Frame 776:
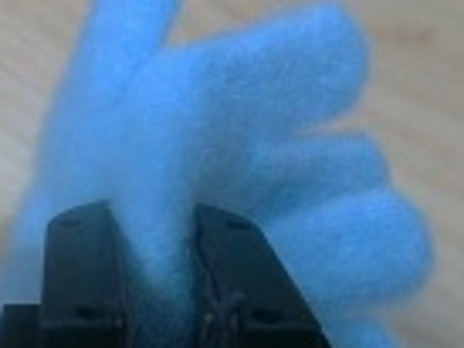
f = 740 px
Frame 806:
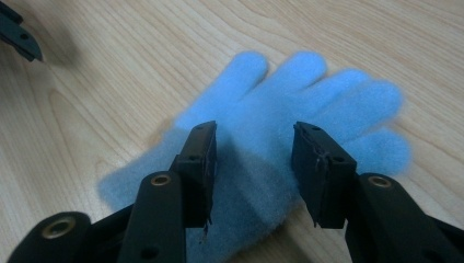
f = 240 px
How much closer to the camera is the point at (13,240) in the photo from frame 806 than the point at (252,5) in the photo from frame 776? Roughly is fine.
16 centimeters

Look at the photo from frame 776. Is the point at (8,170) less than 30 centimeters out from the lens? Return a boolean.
true

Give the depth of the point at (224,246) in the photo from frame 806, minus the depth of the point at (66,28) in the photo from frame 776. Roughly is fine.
-18 centimeters

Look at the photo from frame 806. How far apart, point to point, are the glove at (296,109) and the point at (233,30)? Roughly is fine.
8 centimeters

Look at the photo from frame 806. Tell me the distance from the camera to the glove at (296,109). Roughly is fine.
10 centimeters

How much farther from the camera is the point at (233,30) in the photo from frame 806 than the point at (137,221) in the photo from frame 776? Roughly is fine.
5 centimeters

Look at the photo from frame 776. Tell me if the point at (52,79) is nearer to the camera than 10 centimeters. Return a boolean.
false

